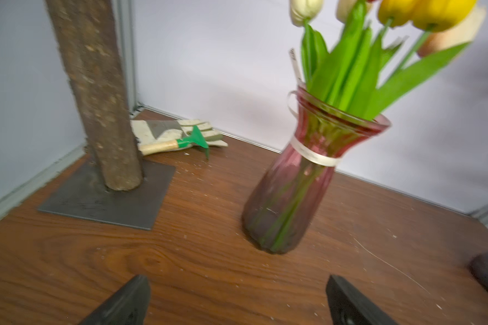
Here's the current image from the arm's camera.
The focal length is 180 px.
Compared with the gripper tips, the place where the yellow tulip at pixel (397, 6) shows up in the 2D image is higher.
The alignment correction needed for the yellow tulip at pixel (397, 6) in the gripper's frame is 14 cm right and 14 cm up.
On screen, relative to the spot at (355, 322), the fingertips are higher.
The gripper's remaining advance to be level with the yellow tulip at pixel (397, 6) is 14 cm.
